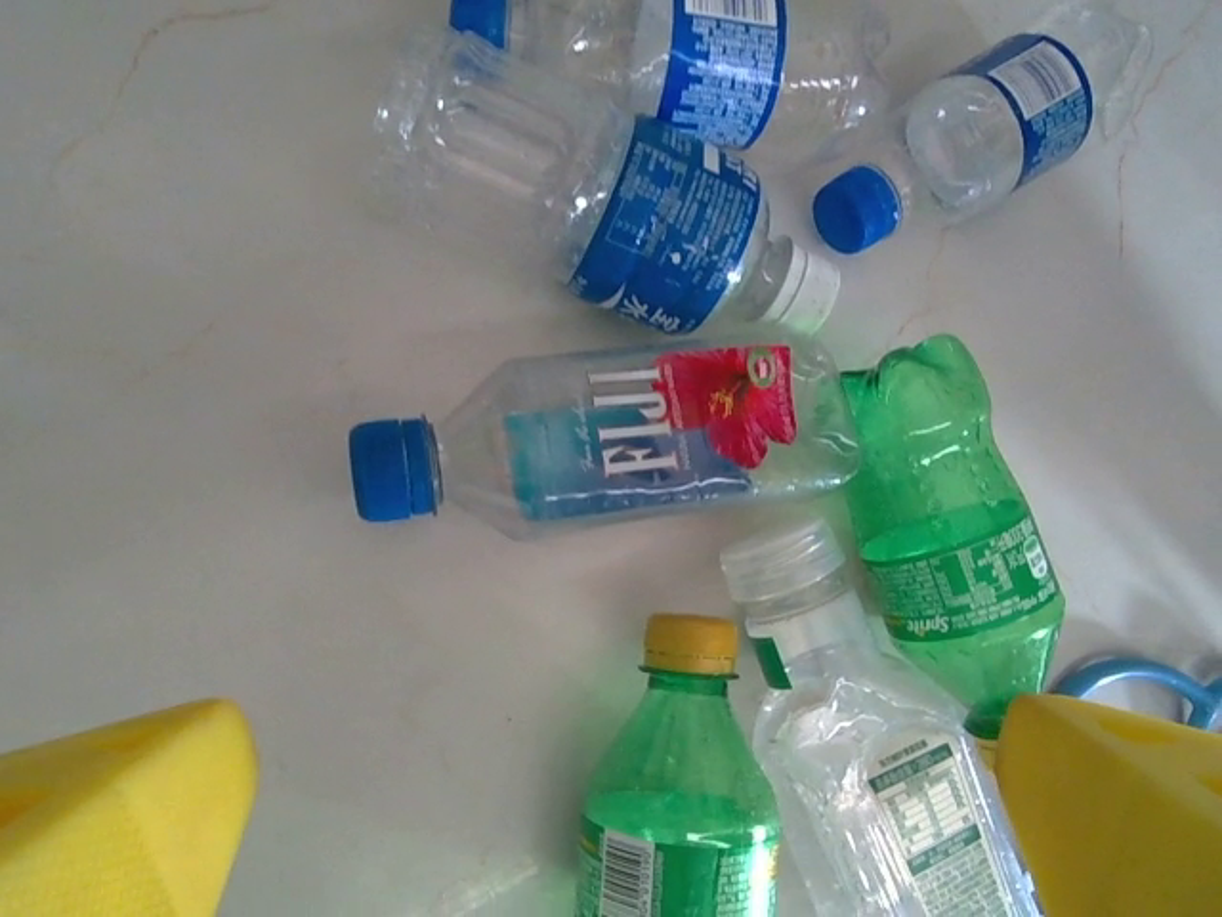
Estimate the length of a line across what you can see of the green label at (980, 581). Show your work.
Real size ≈ 5.5 cm
Edges: (887, 609), (1046, 562)
Size in pixels = sqrt((1046 - 887)^2 + (609 - 562)^2) = 166 px
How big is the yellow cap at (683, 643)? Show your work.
Real size ≈ 2.8 cm
Edges: (645, 641), (735, 648)
Size in pixels = sqrt((735 - 645)^2 + (648 - 641)^2) = 90 px
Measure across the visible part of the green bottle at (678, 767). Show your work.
Real size ≈ 4.9 cm
Edges: (600, 764), (762, 772)
Size in pixels = sqrt((762 - 600)^2 + (772 - 764)^2) = 162 px
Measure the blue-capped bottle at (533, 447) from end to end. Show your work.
Real size ≈ 16.0 cm
Edges: (352, 473), (845, 403)
Size in pixels = sqrt((845 - 352)^2 + (473 - 403)^2) = 498 px
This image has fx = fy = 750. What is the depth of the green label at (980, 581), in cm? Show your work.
Distance = focal length * real size / size in pixels = 750 * 5.5 / 166 = 24.8 cm
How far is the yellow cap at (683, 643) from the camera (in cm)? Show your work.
Distance = focal length * real size / size in pixels = 750 * 2.8 / 90 = 23.3 cm
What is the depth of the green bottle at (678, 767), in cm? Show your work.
Distance = focal length * real size / size in pixels = 750 * 4.9 / 162 = 22.7 cm
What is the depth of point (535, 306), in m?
0.277
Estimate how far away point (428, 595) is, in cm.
25.2
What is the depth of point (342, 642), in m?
0.243
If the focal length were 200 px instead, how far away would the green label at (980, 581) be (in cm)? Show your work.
Distance = focal length * real size / size in pixels = 200 * 5.5 / 166 = 6.6 cm
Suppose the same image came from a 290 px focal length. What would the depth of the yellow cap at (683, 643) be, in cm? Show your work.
Distance = focal length * real size / size in pixels = 290 * 2.8 / 90 = 9.0 cm
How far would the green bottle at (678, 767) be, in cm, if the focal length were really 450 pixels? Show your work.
Distance = focal length * real size / size in pixels = 450 * 4.9 / 162 = 13.6 cm
